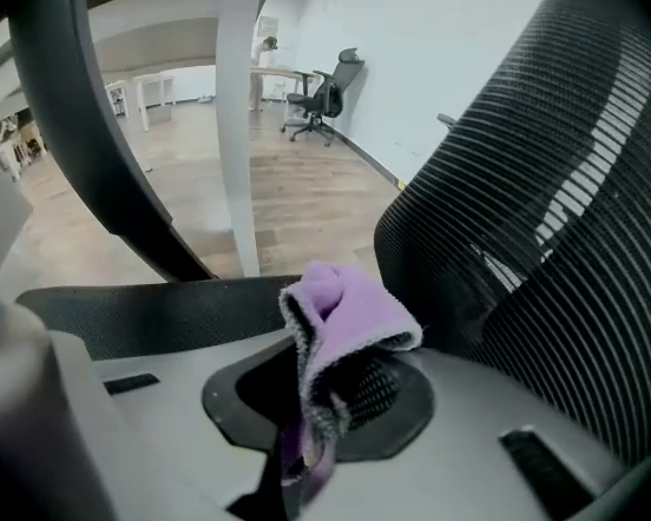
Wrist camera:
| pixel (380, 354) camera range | 0.08 metres |
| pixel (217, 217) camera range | 0.80 metres |
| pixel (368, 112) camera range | 1.40 metres |
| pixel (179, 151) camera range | 1.12 metres |
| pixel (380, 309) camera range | 0.08 metres |
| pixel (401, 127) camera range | 1.16 metres |
